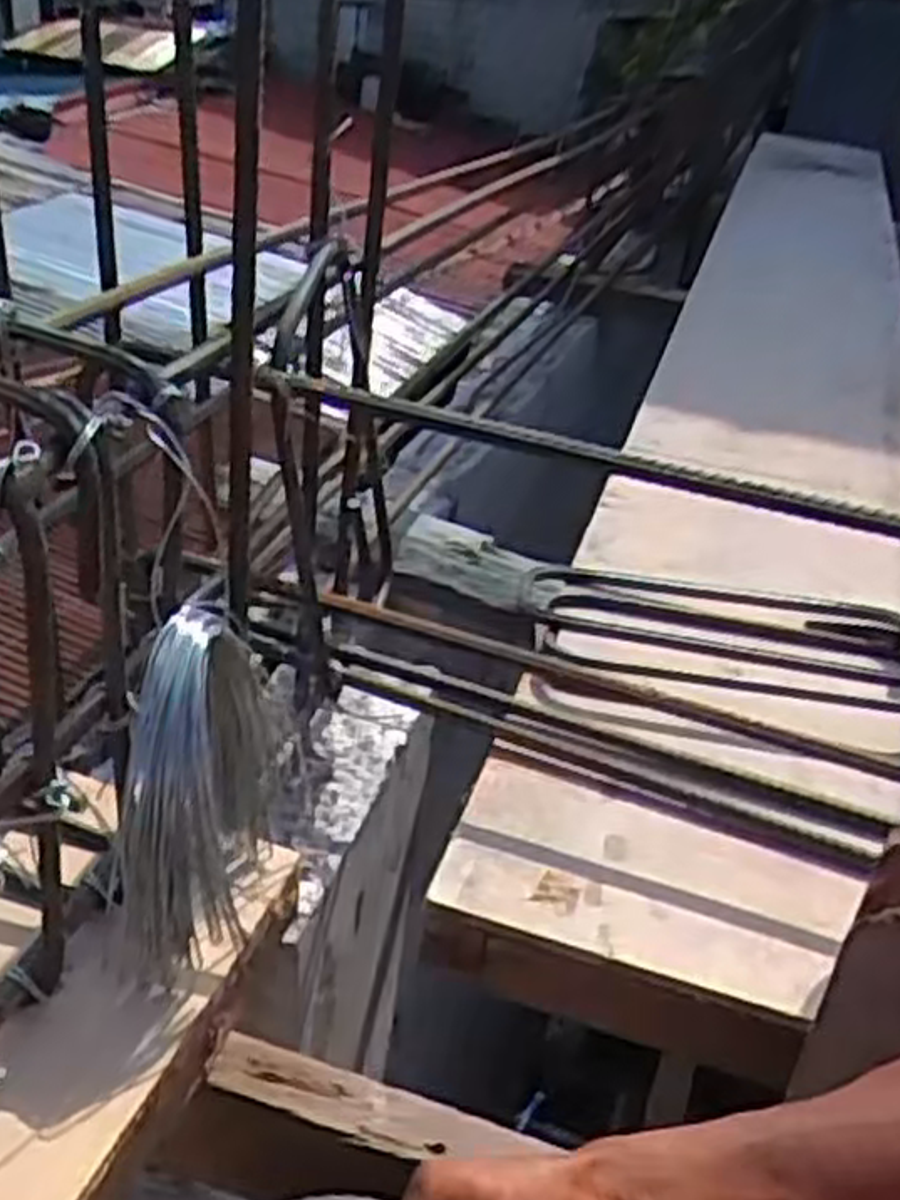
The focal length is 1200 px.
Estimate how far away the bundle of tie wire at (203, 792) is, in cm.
63.2
